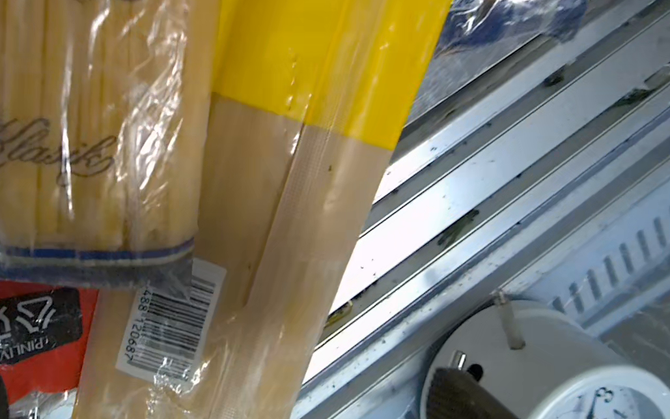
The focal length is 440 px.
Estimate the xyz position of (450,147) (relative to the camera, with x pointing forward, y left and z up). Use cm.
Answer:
(20.6, -4.6, 2.6)

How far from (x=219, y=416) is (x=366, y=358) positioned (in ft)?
0.277

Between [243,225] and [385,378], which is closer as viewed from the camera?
[243,225]

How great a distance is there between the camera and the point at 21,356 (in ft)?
0.382

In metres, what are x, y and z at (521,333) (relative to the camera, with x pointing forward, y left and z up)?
(0.211, -0.071, -0.045)

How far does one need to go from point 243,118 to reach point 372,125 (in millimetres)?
37

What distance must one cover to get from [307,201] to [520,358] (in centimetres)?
12.3

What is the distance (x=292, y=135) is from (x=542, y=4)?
10.4cm

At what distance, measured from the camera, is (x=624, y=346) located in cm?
27.9

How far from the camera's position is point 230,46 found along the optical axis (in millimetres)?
105

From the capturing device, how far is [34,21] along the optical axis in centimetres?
7.4

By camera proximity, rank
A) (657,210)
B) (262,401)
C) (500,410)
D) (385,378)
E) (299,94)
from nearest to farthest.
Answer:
(500,410) → (299,94) → (262,401) → (385,378) → (657,210)

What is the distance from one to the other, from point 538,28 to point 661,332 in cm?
18.9

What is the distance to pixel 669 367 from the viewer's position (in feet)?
0.977

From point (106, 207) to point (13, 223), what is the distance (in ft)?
0.067

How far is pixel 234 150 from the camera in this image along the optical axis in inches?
4.48

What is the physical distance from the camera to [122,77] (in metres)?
0.086

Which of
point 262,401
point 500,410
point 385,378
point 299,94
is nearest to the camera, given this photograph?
point 500,410

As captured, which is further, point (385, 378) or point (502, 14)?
point (385, 378)

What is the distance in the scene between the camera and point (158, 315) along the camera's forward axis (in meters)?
0.124

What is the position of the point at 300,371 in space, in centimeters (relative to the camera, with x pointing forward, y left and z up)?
(14.9, 1.3, -4.8)

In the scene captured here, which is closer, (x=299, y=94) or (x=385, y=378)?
(x=299, y=94)

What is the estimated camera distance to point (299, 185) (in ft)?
0.403
